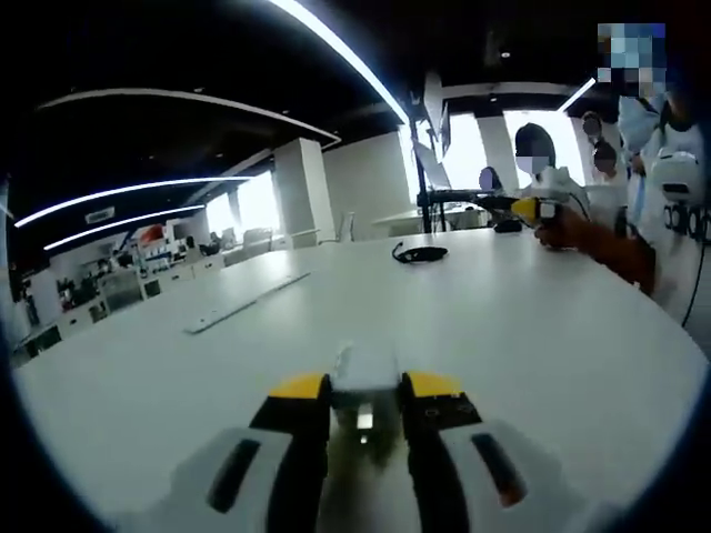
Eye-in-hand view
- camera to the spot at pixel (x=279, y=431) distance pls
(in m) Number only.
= 0.061
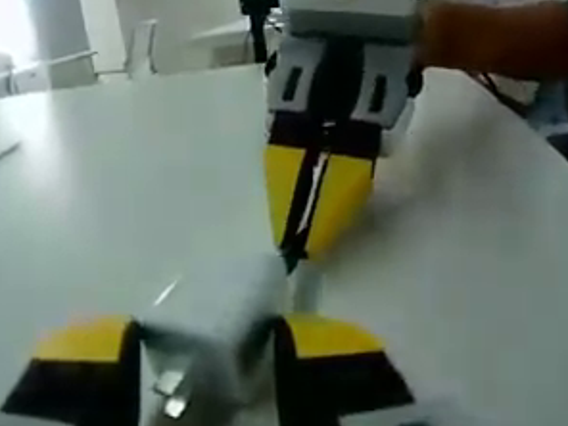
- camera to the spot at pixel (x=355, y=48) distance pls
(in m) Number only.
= 0.222
